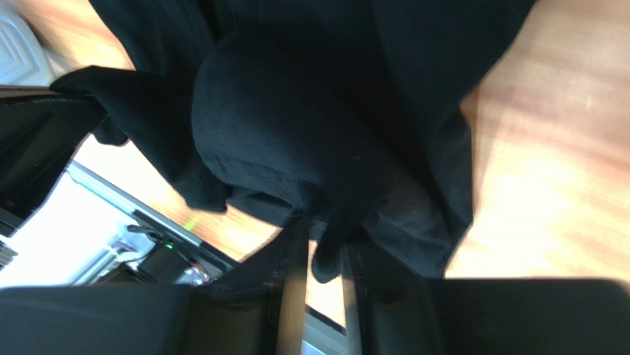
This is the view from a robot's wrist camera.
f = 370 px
the depth at the spot at column 501, row 111?
[A] 0.03 meters
[B] 0.15 meters
[C] 0.02 meters
[D] 0.07 meters
[B]
For the spot at column 115, row 87 and the spot at column 580, row 107, how much farther from the camera is the first?
[A] 0.07 meters
[B] 0.13 meters
[A]
What's the depth to the spot at column 536, row 134?
[A] 0.14 meters
[B] 0.09 meters
[C] 0.06 meters
[A]
Is the spot at column 332, row 206 at less than 0.06 meters from the camera?
[A] No
[B] Yes
[A]
